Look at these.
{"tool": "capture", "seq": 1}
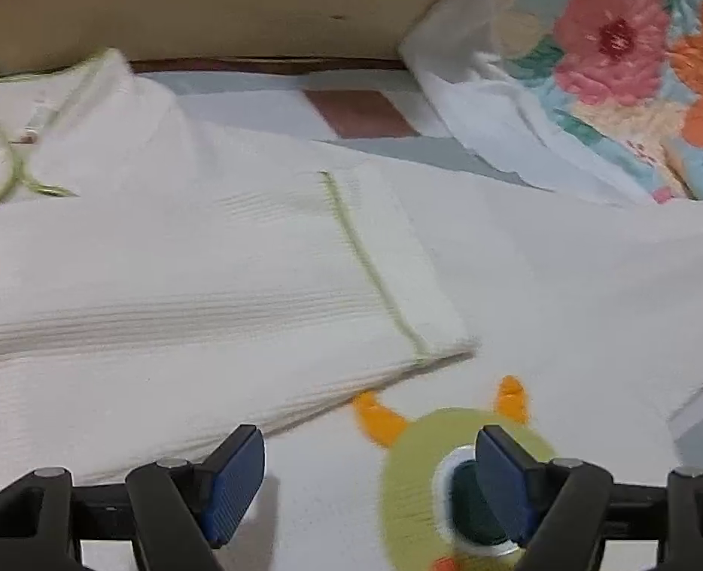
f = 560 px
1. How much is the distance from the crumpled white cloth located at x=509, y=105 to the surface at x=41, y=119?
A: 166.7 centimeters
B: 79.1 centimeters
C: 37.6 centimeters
C
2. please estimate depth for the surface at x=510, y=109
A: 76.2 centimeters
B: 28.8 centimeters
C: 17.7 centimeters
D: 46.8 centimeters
D
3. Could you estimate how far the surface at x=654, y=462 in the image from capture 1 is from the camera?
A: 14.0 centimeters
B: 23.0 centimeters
B
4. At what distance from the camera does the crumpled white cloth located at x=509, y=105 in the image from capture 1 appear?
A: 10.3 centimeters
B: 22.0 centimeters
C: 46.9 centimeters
C
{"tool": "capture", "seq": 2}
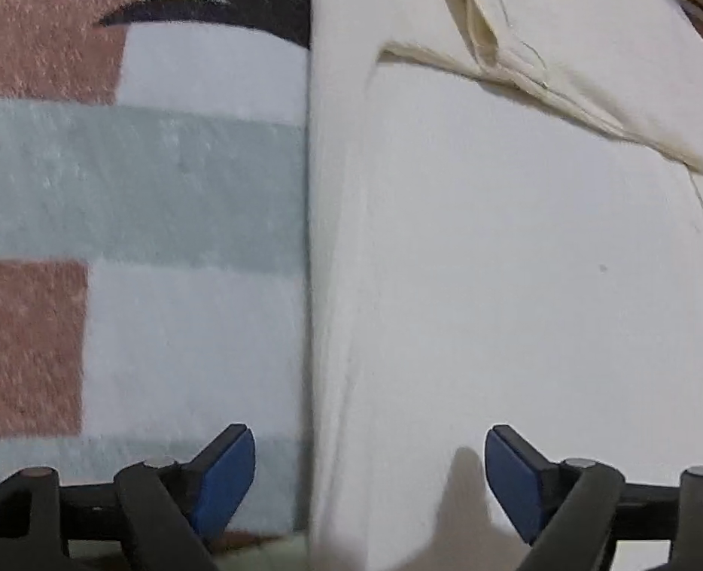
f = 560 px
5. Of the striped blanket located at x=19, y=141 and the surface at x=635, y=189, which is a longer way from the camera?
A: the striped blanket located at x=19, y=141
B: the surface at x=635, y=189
B
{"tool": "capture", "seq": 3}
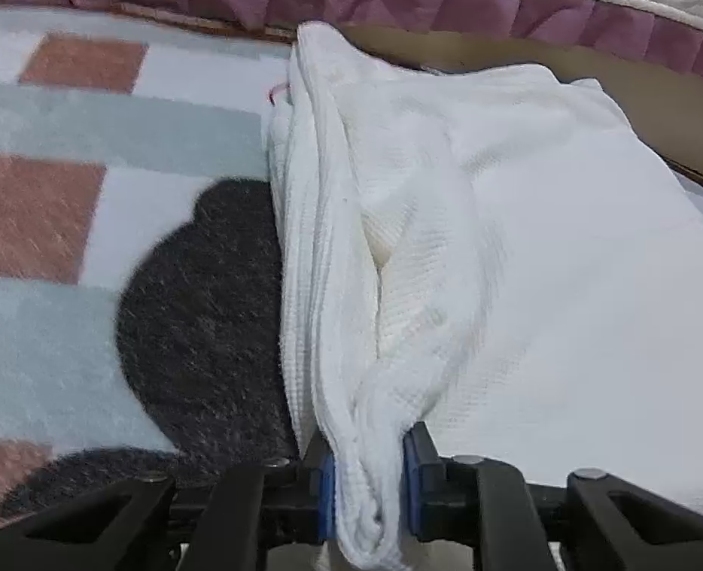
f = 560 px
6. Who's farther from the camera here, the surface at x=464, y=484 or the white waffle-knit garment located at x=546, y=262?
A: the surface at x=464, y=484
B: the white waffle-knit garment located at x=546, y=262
B
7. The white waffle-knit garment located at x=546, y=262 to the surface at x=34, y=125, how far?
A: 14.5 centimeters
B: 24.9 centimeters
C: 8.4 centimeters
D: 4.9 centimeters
B
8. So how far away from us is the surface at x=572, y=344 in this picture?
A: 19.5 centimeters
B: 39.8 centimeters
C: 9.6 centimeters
A
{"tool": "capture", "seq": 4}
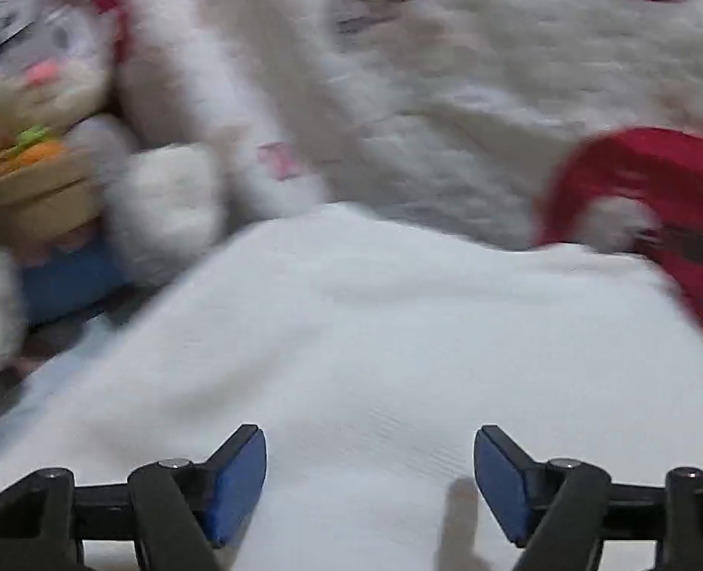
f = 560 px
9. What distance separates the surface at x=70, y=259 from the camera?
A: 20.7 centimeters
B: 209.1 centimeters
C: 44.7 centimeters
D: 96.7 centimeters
C
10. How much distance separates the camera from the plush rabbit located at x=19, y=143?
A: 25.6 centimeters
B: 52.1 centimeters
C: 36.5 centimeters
C
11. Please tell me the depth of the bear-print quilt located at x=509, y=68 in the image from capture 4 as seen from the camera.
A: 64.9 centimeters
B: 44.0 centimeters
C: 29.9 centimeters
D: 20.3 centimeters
B
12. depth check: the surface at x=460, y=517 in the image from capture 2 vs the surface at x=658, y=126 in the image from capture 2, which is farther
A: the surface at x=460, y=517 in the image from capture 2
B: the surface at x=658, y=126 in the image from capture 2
B
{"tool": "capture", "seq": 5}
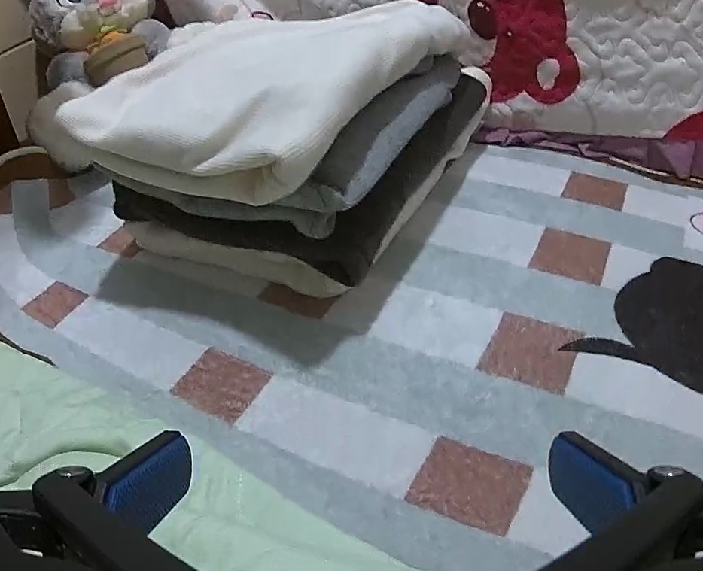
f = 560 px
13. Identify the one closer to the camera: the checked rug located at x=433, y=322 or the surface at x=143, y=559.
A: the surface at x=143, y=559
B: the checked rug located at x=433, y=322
A
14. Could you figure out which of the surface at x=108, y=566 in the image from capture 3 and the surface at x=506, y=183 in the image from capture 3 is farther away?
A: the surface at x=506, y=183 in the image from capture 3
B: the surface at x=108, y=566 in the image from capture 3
A
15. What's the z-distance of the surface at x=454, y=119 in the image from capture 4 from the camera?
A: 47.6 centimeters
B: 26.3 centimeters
A
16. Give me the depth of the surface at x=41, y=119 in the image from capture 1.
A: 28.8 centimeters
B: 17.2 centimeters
A
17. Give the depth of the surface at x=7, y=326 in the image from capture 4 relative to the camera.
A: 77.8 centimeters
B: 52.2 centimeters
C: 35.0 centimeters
C
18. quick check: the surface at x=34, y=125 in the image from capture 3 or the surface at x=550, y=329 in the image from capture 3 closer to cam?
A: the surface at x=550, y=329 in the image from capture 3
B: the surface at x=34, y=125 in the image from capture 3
A
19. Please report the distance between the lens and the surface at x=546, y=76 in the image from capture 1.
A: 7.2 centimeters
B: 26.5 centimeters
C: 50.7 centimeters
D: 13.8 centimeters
C
